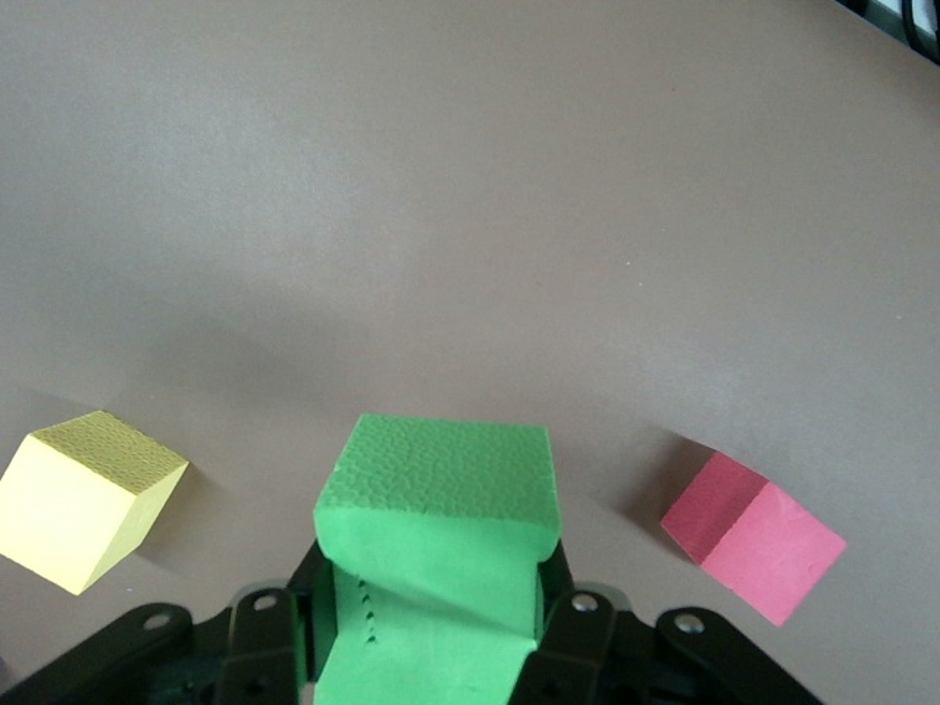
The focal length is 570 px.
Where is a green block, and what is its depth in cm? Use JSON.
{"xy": [438, 520], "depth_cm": 13.1}
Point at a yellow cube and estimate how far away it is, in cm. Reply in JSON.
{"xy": [85, 483], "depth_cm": 27.9}
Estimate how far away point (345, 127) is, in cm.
32.3
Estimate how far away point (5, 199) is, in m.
0.319
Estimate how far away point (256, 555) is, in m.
0.348
